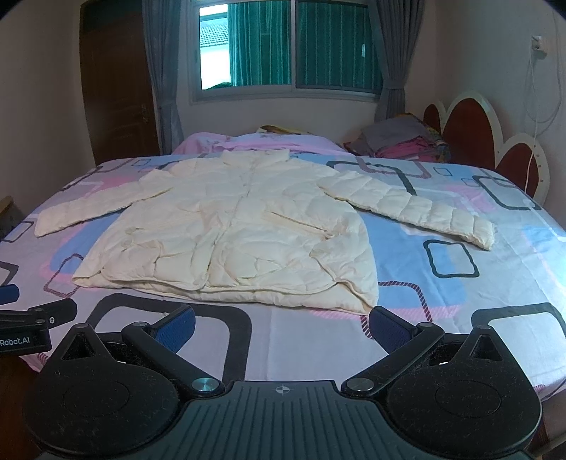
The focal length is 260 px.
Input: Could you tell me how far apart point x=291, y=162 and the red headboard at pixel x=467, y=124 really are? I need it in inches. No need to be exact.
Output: roughly 53 inches
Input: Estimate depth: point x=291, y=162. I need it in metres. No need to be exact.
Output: roughly 0.72 metres
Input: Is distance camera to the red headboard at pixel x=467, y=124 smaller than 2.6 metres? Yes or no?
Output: yes
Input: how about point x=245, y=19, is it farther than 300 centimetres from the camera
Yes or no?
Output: no
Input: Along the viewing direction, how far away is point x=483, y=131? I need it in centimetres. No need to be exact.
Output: roughly 111 centimetres
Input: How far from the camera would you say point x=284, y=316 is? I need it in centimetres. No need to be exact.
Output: roughly 33 centimetres
